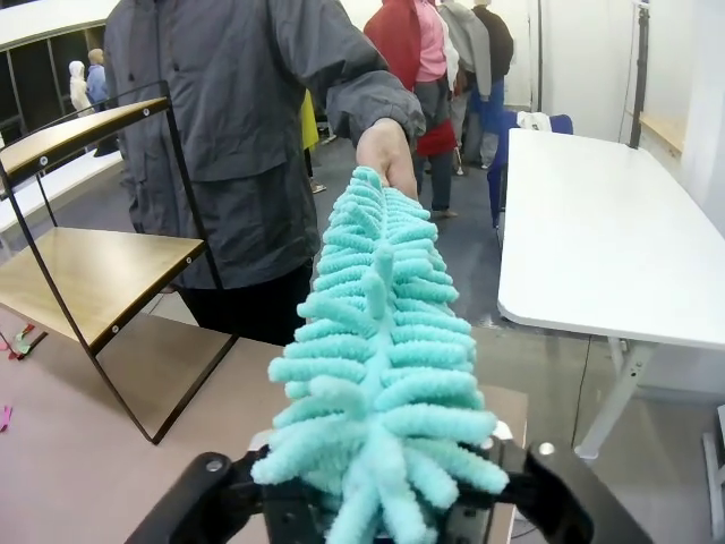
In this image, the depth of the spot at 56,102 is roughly 4.45m.
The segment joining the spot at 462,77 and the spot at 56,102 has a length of 5.79m.
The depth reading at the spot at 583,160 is 1.10m.
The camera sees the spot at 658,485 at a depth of 0.95m.
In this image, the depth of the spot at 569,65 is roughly 2.58m.
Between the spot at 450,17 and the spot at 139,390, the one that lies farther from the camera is the spot at 450,17.
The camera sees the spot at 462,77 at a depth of 2.58m.
